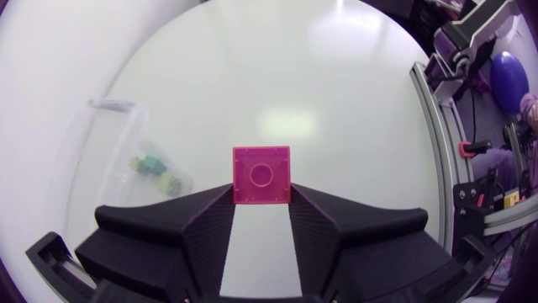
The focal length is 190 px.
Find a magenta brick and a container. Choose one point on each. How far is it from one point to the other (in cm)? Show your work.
Magenta brick: pixel (261, 175), depth: about 10.9 cm
Container: pixel (118, 144), depth: about 13.3 cm
Offset in the image plane: about 12.7 cm
Depth offset = 13.3 - 10.9 = 2.4 cm
Straight-line distance = sqrt(offset in the image plane^2 + depth offset^2) = sqrt(12.7^2 + 2.4^2) = 12.9 cm
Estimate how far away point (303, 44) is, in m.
0.407
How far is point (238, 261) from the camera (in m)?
0.232
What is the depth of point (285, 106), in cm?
33.5
